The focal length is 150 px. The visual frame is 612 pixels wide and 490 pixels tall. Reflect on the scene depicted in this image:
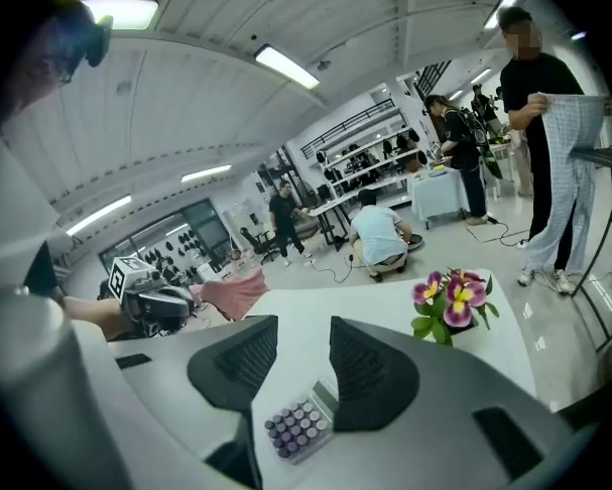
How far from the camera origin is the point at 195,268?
3906mm

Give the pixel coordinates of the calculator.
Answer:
(297, 426)

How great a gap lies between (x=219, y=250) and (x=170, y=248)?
58.38 inches

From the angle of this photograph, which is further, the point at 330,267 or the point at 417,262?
the point at 330,267

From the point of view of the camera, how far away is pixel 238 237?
4.903 meters

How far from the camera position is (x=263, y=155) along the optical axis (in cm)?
417.5

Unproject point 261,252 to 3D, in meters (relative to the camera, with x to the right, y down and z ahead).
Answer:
(-1.202, 0.206, 4.026)

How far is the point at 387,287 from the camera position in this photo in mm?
371

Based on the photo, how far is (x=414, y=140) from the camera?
2046 millimetres

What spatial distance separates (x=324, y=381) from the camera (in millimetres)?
240

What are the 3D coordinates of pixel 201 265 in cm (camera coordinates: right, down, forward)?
(-298.9, 59.1, 383.1)

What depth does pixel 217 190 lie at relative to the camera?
4717mm

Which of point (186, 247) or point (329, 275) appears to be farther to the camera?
point (186, 247)

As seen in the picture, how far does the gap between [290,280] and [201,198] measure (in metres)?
4.184

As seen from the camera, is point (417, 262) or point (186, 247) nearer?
point (417, 262)

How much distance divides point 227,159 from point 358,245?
3852 mm

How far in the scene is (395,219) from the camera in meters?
1.311

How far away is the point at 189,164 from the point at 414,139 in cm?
446.7
